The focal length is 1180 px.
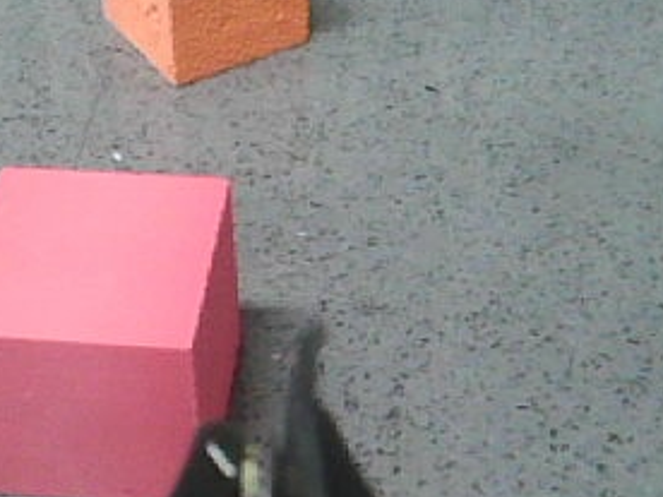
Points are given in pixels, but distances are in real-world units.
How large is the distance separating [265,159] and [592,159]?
0.111m

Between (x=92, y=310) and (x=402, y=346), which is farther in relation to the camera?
(x=402, y=346)

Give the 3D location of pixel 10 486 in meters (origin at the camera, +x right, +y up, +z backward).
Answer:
(-0.082, -0.060, -0.300)

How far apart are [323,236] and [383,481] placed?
0.095m

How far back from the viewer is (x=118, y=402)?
0.898 ft

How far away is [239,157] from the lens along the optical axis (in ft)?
1.338

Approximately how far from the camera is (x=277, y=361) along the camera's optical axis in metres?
0.338

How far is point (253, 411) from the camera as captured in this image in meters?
0.324

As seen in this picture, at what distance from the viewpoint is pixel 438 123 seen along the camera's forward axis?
1.386 feet

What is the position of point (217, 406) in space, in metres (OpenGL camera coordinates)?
(-0.029, -0.040, -0.304)

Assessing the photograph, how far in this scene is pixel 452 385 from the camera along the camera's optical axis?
0.332 m

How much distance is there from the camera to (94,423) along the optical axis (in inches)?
11.03

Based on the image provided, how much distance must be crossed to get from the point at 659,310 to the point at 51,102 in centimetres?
22.5

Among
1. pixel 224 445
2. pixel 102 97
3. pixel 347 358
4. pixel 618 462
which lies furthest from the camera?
pixel 102 97

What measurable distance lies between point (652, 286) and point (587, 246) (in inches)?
0.94

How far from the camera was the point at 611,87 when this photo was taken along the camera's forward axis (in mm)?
439

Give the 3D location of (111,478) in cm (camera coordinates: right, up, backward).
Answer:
(-5.5, -5.7, -29.4)

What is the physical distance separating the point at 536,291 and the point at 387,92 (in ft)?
0.369

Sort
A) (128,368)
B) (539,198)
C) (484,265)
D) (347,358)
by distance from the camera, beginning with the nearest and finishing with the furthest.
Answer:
(128,368), (347,358), (484,265), (539,198)

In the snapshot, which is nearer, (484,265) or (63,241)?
(63,241)

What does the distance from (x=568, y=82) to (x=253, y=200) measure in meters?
0.132

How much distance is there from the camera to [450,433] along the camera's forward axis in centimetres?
32.0

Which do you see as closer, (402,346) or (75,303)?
(75,303)
